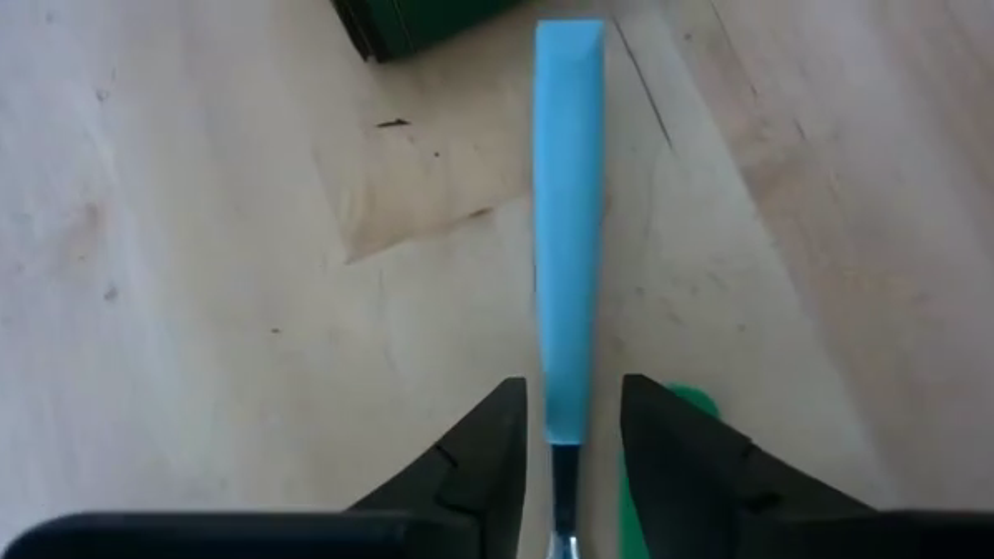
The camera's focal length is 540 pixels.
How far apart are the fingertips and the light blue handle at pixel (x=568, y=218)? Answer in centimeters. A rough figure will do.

around 4 cm

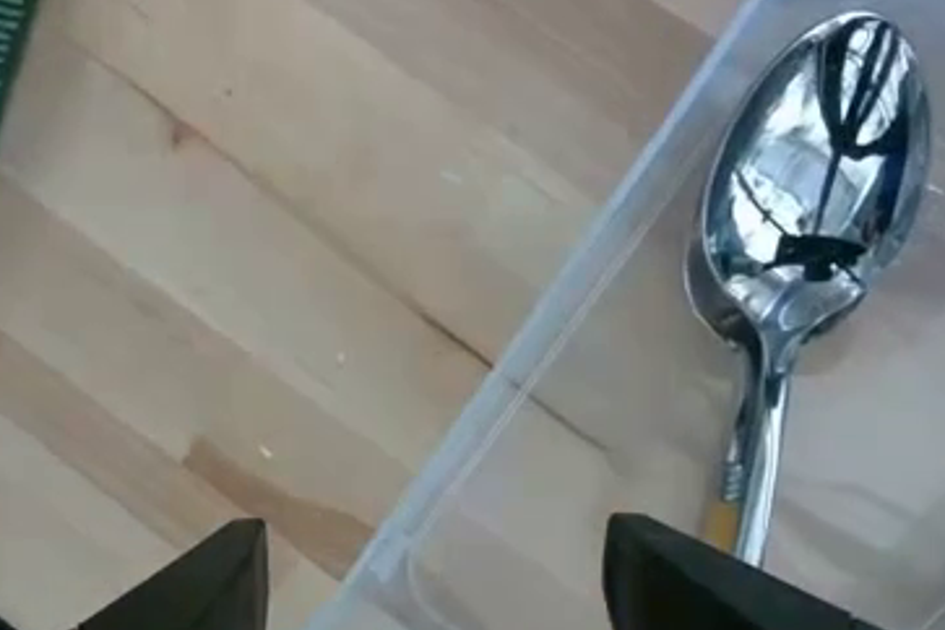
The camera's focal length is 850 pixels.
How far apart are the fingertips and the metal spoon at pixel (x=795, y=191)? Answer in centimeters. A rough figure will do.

around 13 cm

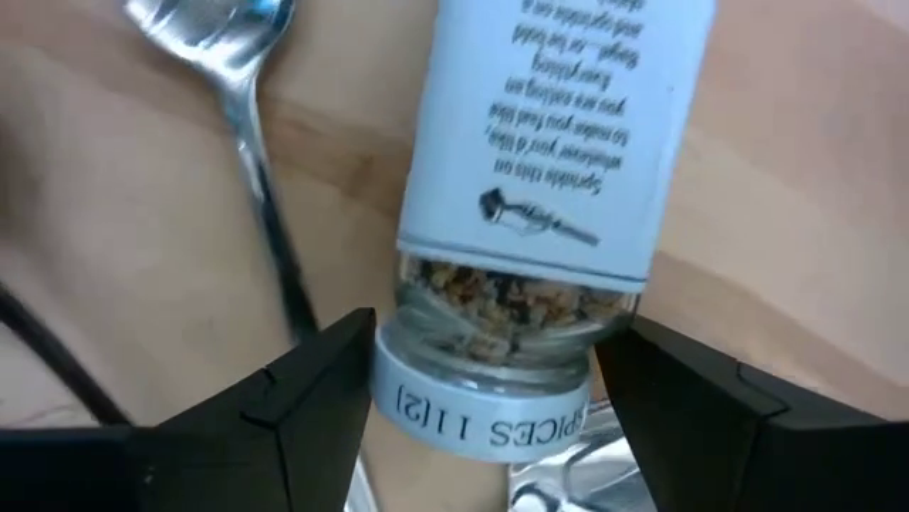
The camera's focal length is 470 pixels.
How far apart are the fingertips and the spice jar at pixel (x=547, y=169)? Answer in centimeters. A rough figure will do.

around 5 cm

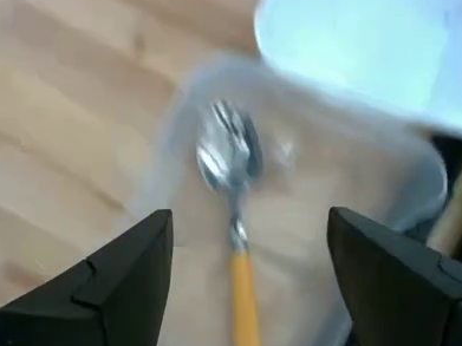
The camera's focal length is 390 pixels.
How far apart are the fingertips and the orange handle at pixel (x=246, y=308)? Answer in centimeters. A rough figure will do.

around 17 cm

